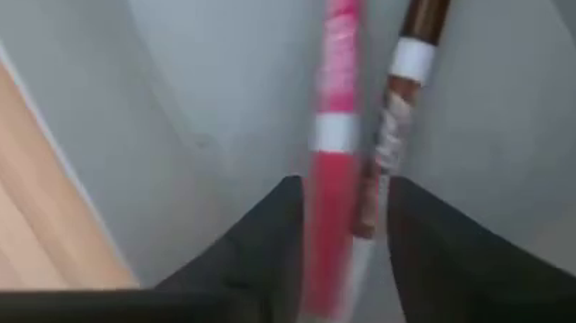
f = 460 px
Swinging the camera right or left: which one points it more away from the brown marker located at (414, 47)?
left

Suppose the photo fades out column by column, beginning on the right. Is the brown marker located at (414, 47) gone before the middle of the picture?
yes

